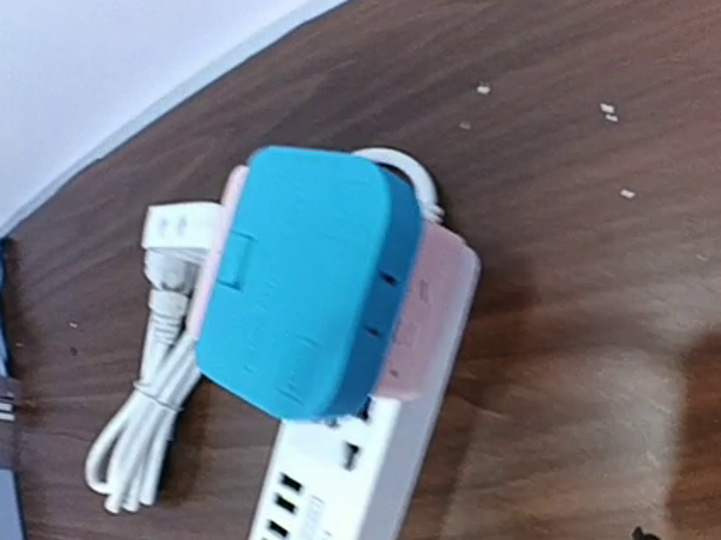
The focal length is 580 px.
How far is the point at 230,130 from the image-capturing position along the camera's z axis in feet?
1.12

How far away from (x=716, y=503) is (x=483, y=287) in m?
0.12

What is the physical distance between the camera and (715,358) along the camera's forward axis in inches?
6.66

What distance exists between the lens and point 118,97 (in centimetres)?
40.9

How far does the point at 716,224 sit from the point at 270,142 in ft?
0.76

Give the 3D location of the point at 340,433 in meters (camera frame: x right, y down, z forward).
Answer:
(-0.008, 0.061, 0.212)

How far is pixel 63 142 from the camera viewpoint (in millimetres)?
451

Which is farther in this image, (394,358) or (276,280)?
(394,358)

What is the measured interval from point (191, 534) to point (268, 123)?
0.772 feet

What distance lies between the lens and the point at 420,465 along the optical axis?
0.22 meters

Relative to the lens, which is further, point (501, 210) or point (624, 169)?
point (501, 210)

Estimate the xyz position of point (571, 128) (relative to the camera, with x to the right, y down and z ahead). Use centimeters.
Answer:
(8.5, -5.7, 21.8)

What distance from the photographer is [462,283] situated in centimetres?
21.4

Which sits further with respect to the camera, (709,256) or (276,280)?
(709,256)

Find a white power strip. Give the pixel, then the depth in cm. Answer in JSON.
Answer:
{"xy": [345, 522], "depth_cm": 20.2}

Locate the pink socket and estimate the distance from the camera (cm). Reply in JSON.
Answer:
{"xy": [433, 292], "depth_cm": 18.8}

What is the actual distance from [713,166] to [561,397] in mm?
103

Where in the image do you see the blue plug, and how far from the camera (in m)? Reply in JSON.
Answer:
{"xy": [307, 283], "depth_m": 0.134}

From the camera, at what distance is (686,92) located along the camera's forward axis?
0.631ft

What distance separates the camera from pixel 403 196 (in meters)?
0.13
